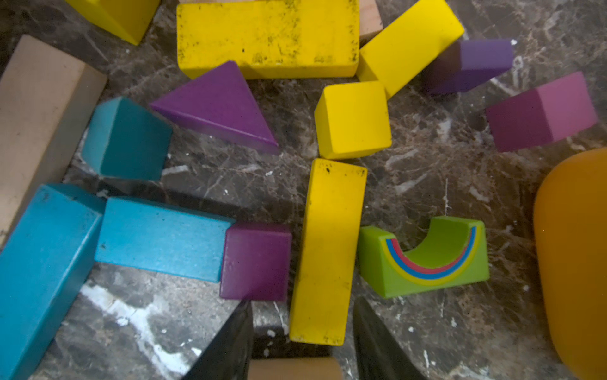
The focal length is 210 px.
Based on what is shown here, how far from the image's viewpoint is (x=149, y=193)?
11.7 cm

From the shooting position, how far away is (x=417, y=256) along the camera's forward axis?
120mm

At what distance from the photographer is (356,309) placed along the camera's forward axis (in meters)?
0.089

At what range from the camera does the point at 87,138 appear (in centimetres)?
10.4

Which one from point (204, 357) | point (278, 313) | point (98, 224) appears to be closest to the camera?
point (204, 357)

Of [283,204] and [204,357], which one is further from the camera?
[283,204]

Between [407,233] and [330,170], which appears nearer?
[330,170]

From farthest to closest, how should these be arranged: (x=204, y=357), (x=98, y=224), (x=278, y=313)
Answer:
1. (x=278, y=313)
2. (x=98, y=224)
3. (x=204, y=357)

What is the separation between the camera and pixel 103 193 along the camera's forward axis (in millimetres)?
114

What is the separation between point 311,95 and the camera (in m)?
0.128

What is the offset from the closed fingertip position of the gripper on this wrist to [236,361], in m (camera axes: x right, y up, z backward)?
(-0.024, -0.006, 0.020)

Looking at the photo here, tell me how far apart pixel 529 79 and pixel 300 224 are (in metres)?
0.182

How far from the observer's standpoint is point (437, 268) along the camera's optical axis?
105 millimetres

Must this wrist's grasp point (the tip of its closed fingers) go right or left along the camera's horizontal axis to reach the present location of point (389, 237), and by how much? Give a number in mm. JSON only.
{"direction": "right", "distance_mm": 41}

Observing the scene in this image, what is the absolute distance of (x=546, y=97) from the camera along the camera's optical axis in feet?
0.370

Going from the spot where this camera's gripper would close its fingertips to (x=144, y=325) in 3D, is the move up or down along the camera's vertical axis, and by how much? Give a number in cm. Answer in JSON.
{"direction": "down", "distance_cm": 1.9}

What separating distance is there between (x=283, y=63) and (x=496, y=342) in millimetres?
208

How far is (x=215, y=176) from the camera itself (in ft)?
0.397

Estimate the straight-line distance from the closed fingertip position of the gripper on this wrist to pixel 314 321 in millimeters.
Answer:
23

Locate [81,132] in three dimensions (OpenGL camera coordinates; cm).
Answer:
(-11.5, 2.7, -11.0)

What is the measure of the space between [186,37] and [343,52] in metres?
0.078

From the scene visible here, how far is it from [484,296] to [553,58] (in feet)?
0.527

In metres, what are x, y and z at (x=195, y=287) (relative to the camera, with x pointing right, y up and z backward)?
(-0.060, -0.052, -0.119)

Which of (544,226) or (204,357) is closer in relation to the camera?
(204,357)

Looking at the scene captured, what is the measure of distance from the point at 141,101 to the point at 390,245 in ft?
0.489

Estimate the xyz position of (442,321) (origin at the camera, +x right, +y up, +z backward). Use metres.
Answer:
(0.090, -0.079, -0.136)

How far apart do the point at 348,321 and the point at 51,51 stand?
20.0 centimetres
